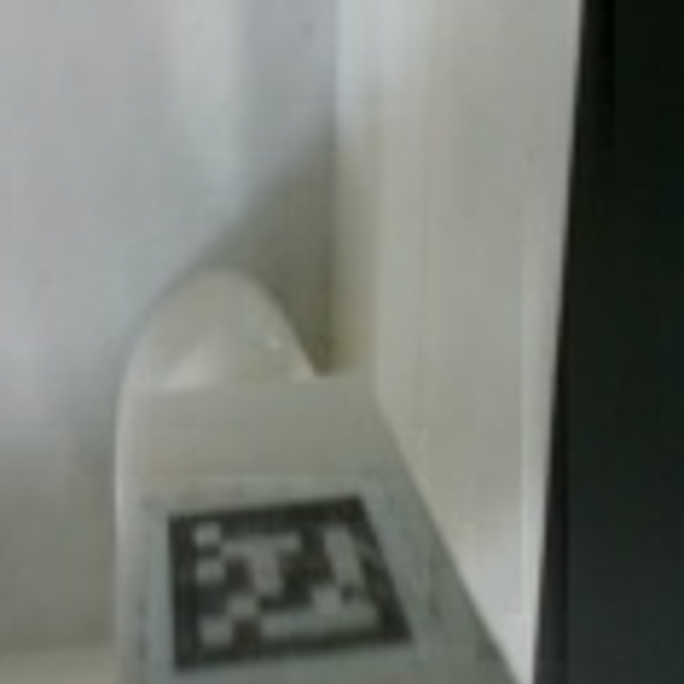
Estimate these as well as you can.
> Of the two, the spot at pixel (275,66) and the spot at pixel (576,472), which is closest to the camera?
the spot at pixel (275,66)
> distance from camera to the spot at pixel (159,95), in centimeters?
13.7 centimeters
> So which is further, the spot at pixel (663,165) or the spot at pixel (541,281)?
the spot at pixel (663,165)
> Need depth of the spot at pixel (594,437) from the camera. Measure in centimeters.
16.7 centimeters
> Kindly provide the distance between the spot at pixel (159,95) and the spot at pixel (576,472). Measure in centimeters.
8.3 centimeters
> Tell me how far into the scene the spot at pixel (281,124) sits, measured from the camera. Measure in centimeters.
14.3 centimeters
